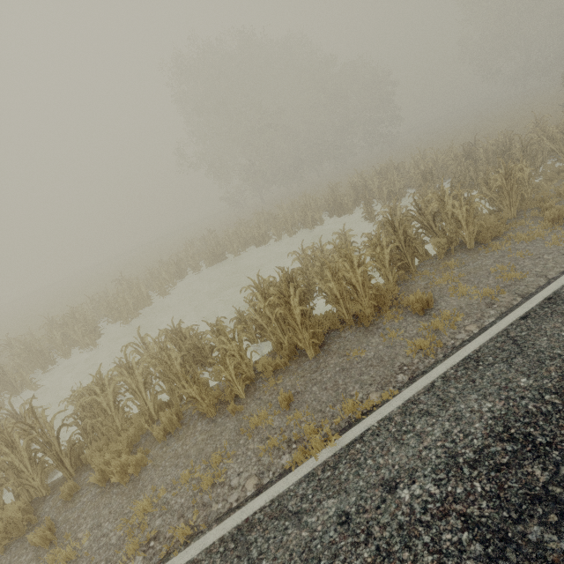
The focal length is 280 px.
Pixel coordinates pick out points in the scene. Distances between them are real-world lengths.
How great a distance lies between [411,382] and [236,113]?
30.3 m

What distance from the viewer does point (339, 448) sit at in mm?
4020

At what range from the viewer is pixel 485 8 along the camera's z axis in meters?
34.4

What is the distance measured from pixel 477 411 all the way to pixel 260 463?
3.22 m

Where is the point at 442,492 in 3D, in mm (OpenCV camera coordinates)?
(1760, 2300, 3086)

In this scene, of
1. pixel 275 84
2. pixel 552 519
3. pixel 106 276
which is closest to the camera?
pixel 552 519

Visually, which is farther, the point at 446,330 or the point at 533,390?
the point at 446,330

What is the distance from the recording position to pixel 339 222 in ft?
58.3

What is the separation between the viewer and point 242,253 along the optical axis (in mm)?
19391

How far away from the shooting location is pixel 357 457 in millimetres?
3803

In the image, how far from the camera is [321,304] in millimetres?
9945

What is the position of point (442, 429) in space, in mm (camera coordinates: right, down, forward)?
(2103, 1930, 3688)

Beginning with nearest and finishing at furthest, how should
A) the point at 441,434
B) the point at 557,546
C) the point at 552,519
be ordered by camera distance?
the point at 557,546 < the point at 552,519 < the point at 441,434

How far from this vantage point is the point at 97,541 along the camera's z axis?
4328mm

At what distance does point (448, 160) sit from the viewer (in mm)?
14875

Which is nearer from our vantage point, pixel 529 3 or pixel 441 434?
pixel 441 434

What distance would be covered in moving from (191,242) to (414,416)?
20884 mm

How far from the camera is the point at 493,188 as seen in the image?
8.30m

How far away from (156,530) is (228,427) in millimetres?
1734

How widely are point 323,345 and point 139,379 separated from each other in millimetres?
4499
